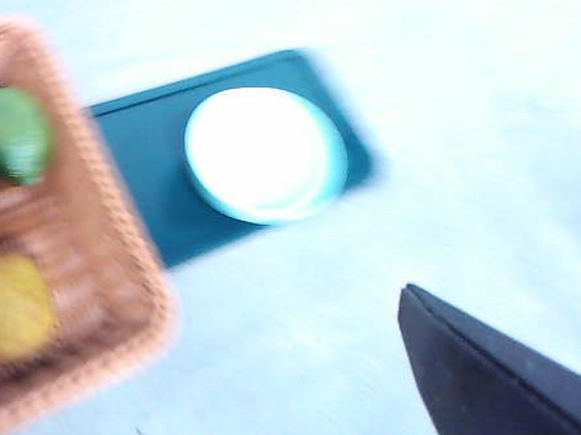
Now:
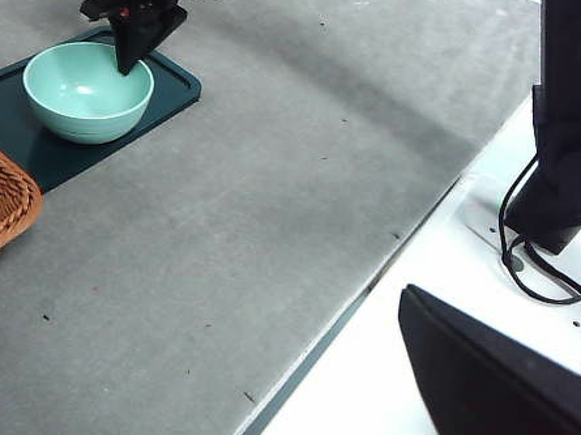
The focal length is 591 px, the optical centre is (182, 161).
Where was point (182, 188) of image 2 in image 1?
[318, 306]
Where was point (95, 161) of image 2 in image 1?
[236, 240]
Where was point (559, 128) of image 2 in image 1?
out of view
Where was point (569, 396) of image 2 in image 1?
on the gripper
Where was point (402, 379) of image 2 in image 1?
out of view
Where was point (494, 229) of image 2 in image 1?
out of view
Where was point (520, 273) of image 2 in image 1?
out of view
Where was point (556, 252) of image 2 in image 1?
out of view
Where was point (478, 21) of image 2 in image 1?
out of view
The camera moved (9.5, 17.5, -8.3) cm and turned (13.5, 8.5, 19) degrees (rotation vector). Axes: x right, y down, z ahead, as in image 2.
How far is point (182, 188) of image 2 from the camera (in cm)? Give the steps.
In image 1: (318, 306)
Lens distortion: small
Without the rotation = (318, 306) rotated by (-13.5, -8.5, -19) degrees = (302, 414)
Shift in y = 414 - 188 = 226 px
Pixels from centre = 414 - 161 = 253 px
Depth = (focal length * move down - pixels from centre * move ahead) / shift = (591 * 17.5 - 253 * (-8.3)) / 226 = (10342.5 - (-2099.9)) / 226 = 12442.4 / 226 = 55.1 cm
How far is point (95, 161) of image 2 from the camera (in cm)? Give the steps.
In image 1: (236, 240)
Lens distortion: small
Without the rotation = (236, 240) rotated by (-13.5, -8.5, -19) degrees = (198, 377)
Shift in y = 377 - 161 = 216 px
Pixels from centre = 377 - 161 = 216 px
Depth = (focal length * move down - pixels from centre * move ahead) / shift = (591 * 17.5 - 216 * (-8.3)) / 216 = (10342.5 - (-1792.8)) / 216 = 12135.3 / 216 = 56.2 cm
